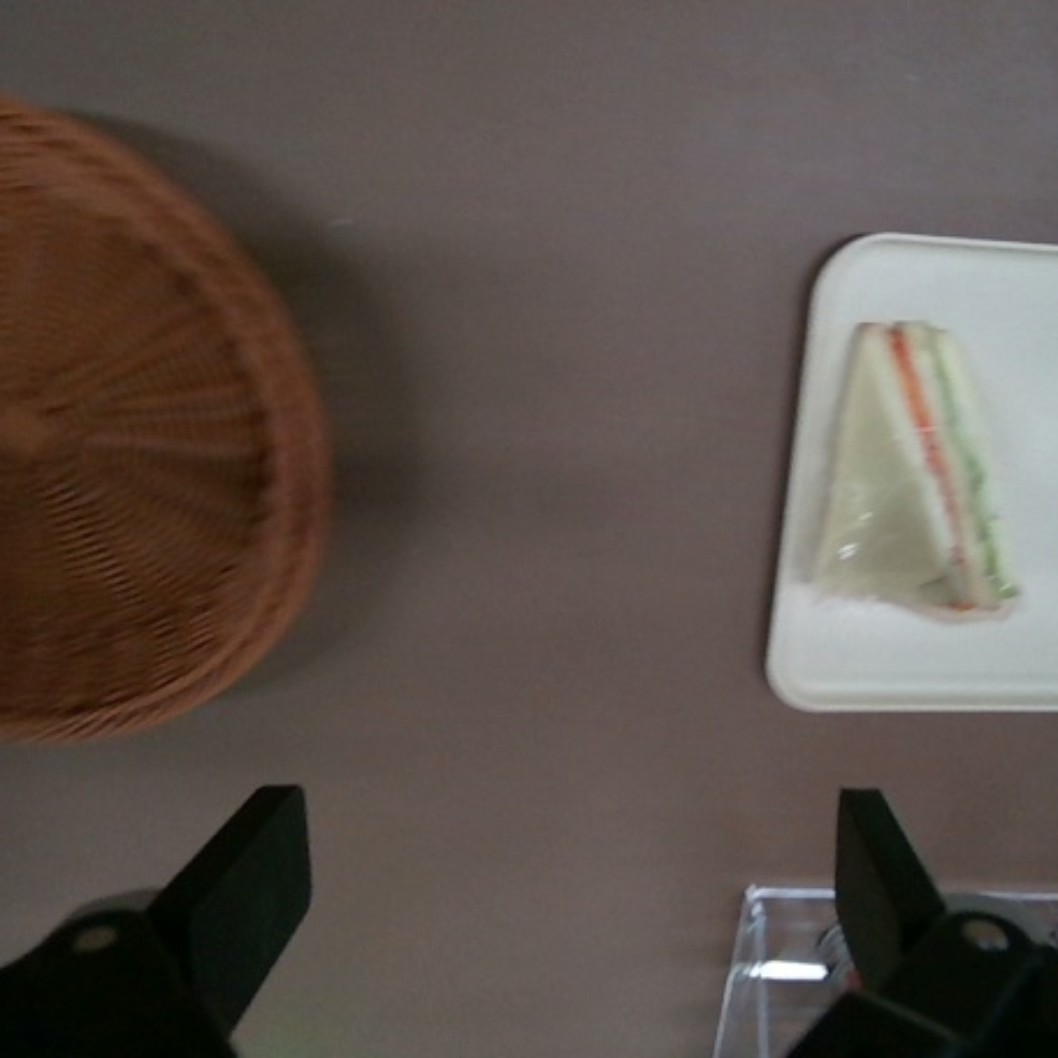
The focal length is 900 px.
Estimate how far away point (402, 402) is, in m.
0.442
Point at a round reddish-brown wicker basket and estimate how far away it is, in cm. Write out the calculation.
Location: (117, 453)
Opposite edges: (113, 142), (113, 732)
Apparent span = 732 - 142 = 590 px
Actual span ≈ 26.9 cm
Depth = focal length × actual span / apparent span = 900 × 26.9 / 590 = 41.0 cm
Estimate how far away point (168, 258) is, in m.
0.395
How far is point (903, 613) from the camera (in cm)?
51.1
